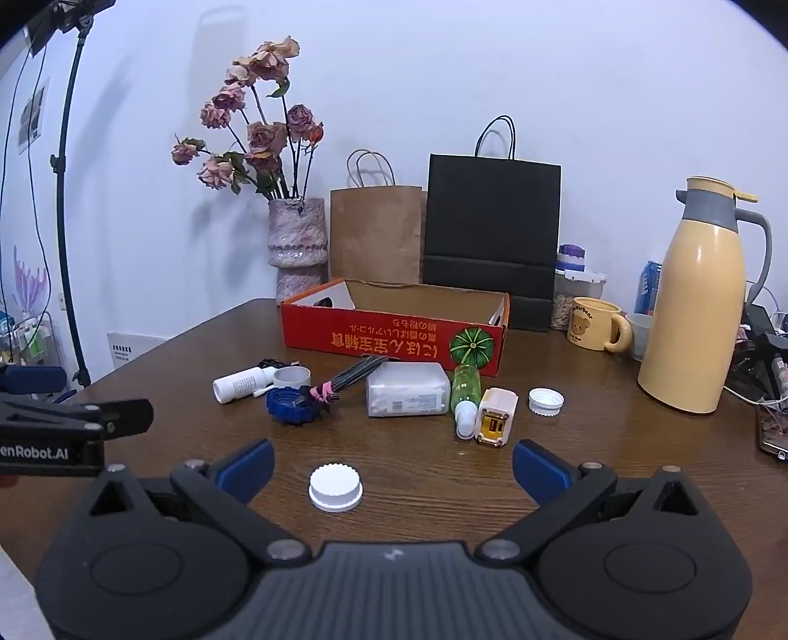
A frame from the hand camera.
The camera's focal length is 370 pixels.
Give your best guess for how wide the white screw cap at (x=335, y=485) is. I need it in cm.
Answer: 4.0 cm
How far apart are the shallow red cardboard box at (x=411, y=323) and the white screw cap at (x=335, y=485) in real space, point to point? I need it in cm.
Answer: 27.6 cm
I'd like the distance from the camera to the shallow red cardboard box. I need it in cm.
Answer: 48.8 cm
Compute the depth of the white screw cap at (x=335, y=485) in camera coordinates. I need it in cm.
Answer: 26.0 cm
